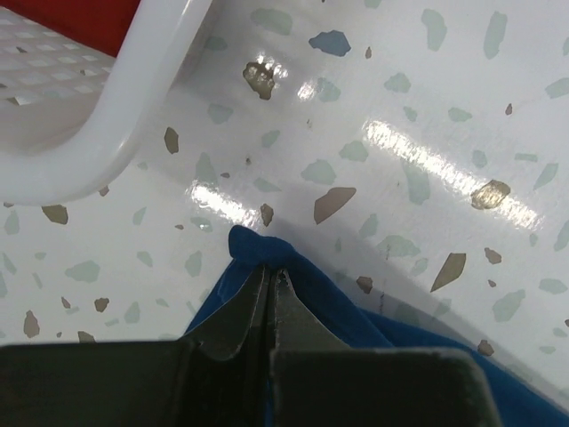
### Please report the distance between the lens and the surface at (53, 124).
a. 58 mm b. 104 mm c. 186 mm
b.

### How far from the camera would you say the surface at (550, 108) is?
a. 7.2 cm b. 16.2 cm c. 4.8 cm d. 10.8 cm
b.

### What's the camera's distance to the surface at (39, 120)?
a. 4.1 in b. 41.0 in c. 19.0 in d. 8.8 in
a.

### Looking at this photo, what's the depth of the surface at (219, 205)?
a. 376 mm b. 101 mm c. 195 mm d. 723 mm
c.

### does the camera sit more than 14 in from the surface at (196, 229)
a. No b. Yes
a.

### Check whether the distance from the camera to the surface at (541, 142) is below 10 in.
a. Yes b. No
a.

